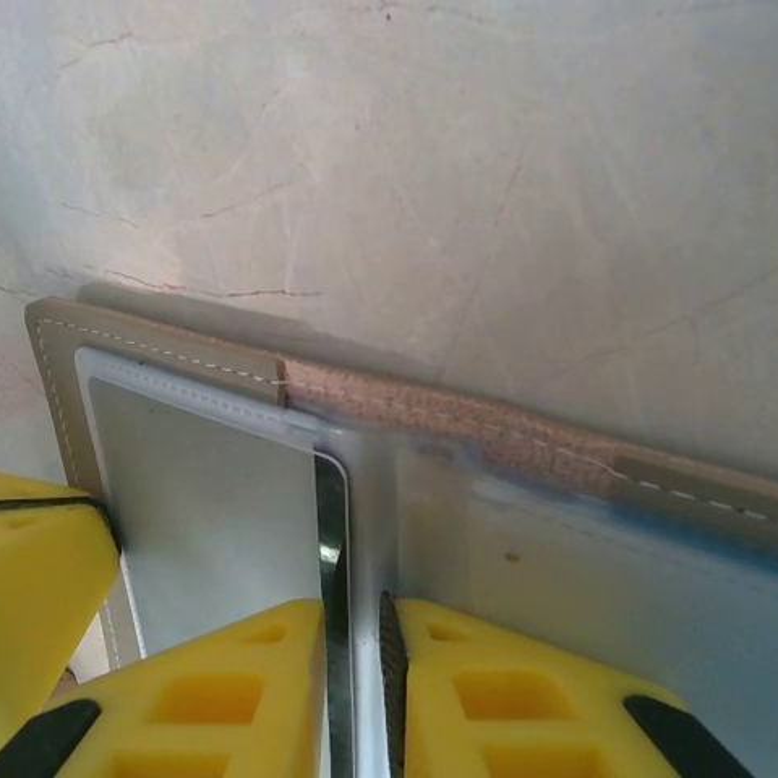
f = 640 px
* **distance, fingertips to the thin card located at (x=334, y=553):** 1.3 cm.
